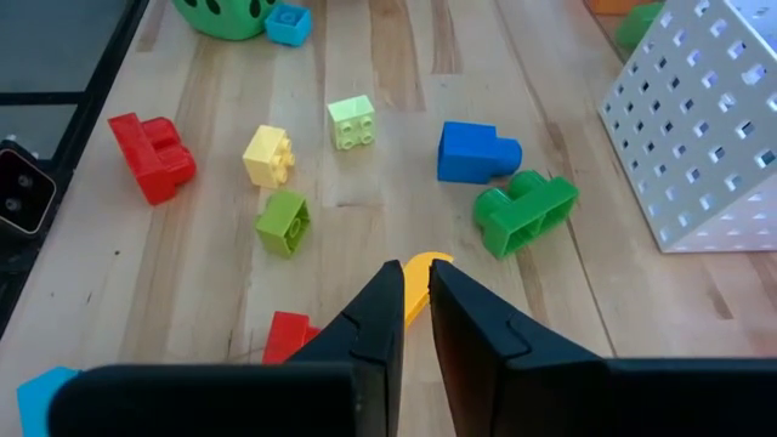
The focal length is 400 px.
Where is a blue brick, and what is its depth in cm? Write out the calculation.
Location: (476, 152)
Edges: (438, 150), (521, 156)
Apparent size = sqrt((521 - 438)^2 + (156 - 150)^2) = 83 px
Physical size ≈ 6.1 cm
Depth = focal length * physical size / apparent size = 400 * 6.1 / 83 = 29.4 cm
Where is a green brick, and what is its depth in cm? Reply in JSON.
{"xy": [525, 209], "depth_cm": 25.2}
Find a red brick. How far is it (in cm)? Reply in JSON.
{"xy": [152, 155], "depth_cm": 26.6}
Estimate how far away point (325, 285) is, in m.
0.255
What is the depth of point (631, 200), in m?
0.297
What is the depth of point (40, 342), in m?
0.230
